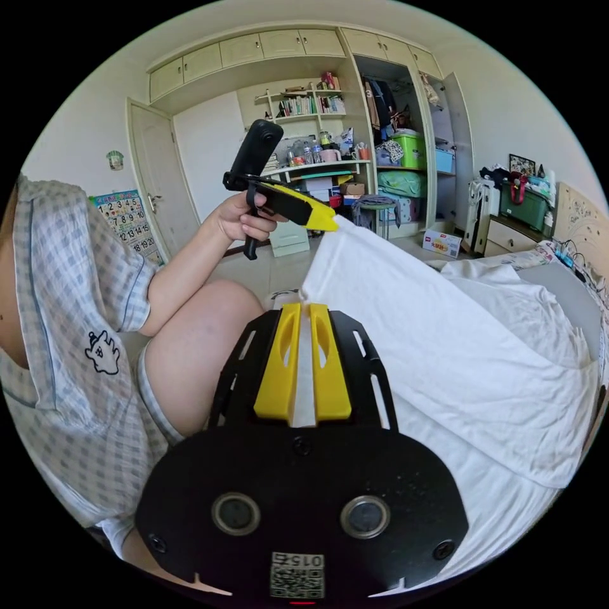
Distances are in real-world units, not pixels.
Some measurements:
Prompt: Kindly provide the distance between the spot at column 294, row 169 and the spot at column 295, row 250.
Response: approx 1.12m

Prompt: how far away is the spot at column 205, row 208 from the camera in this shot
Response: It's about 2.36m away.

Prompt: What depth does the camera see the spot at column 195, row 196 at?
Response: It's about 2.17m away.

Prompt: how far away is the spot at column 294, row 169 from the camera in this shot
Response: About 1.83m.

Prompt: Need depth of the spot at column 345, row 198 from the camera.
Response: About 2.10m.

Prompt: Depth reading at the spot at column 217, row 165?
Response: Roughly 1.97m.

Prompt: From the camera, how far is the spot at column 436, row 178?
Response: Around 1.74m.

